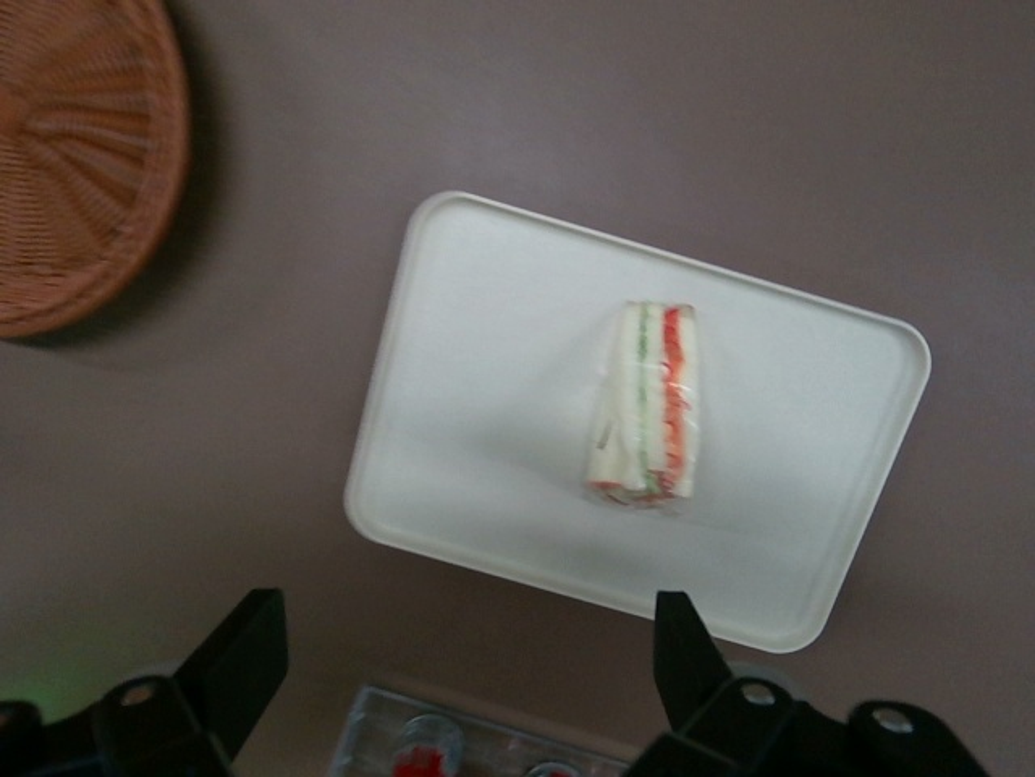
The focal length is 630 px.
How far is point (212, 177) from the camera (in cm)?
44.0
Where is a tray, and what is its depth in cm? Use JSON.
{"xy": [469, 437], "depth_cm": 46.6}
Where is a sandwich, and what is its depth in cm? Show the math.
Position in the image: (647, 407)
Edges: (637, 503), (661, 302)
Size in the image = sqrt((661 - 637)**2 + (503 - 302)**2) = 202 px
Real size ~ 14.3 cm
Distance = focal length * real size / size in the image = 630 * 14.3 / 202 = 44.6 cm
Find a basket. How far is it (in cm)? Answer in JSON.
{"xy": [81, 164], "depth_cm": 42.7}
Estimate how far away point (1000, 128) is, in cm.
41.3
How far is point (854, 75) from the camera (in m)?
0.41
